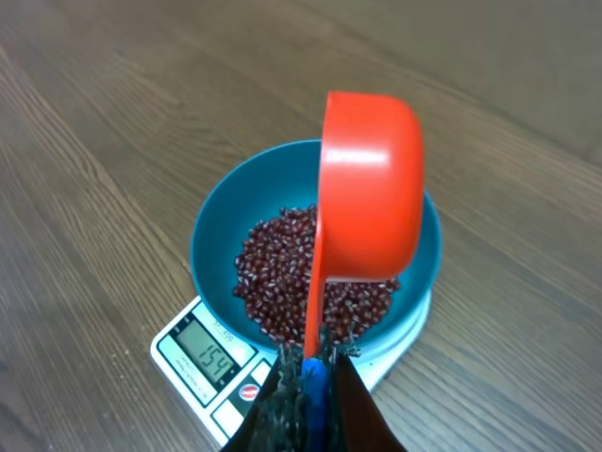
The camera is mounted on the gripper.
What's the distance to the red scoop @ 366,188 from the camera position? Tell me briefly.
The depth of the red scoop @ 366,188 is 10.8 cm.
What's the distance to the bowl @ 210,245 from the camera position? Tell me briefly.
The depth of the bowl @ 210,245 is 29.7 cm.
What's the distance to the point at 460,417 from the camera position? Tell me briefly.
The depth of the point at 460,417 is 29.3 cm.
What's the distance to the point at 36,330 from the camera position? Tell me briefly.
The depth of the point at 36,330 is 36.8 cm.
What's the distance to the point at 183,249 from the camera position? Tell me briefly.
The depth of the point at 183,249 is 39.9 cm.
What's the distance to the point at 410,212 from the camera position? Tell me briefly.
The depth of the point at 410,212 is 11.2 cm.
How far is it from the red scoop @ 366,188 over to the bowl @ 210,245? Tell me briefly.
Measured in 3D, the distance from the red scoop @ 366,188 to the bowl @ 210,245 is 20.7 cm.
